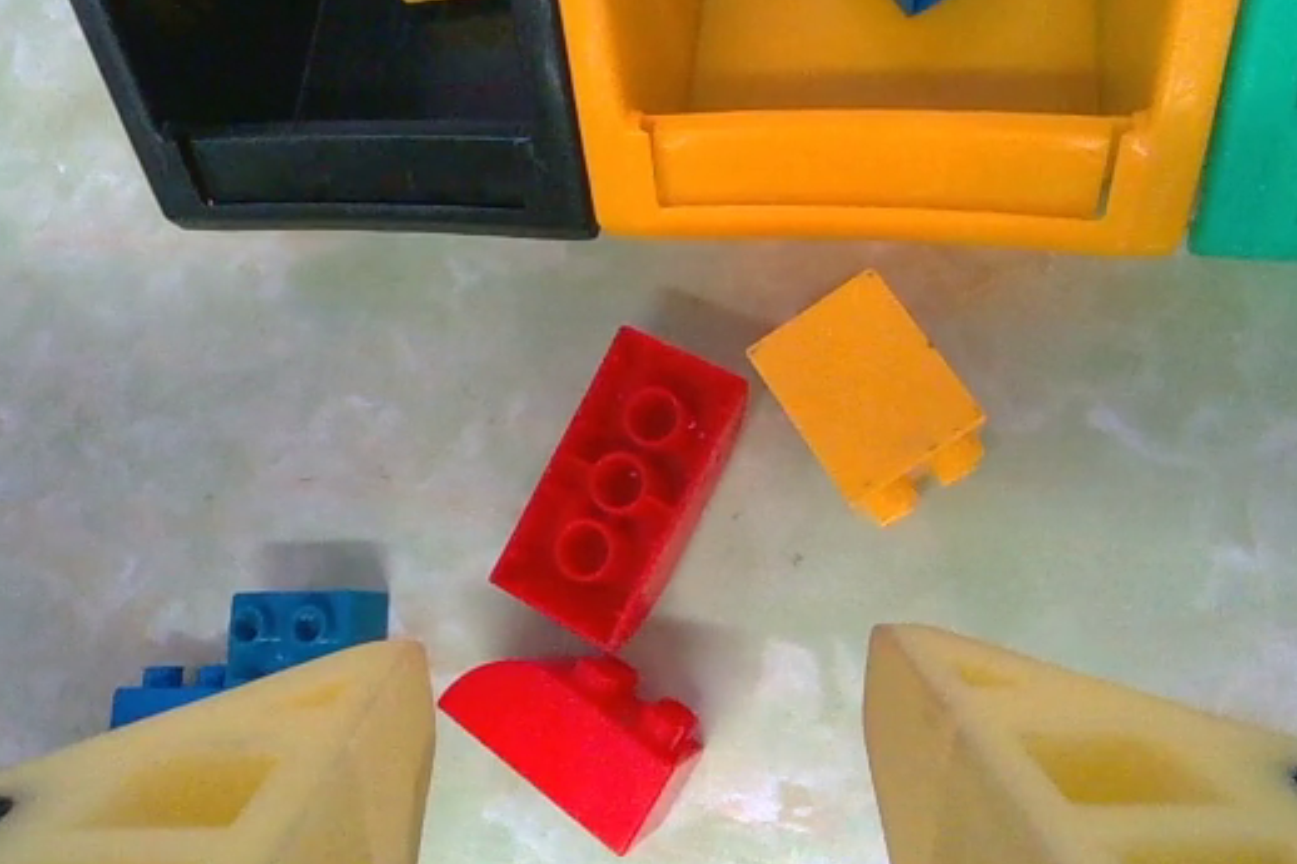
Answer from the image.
Q1. Would turning the camera right swing it toward or away from the orange container near 897,159?
Options: away from | toward
A1. toward

Q2. If this photo were printed on thin paper and held up to a light, would the yellow brick near 867,391 look to the right or left of the curved red lego near 572,747 when seen from the front?
Options: right | left
A2. right

Q3. After exchanging the two side halves of this picture, would the left half contain the part of the orange container near 897,159?
Options: yes | no
A3. yes

Q4. Dragging a cursor across the photo from the left edge to the right edge, which would it pass first, the yellow brick near 867,391 or the curved red lego near 572,747?
Options: the curved red lego | the yellow brick
A4. the curved red lego

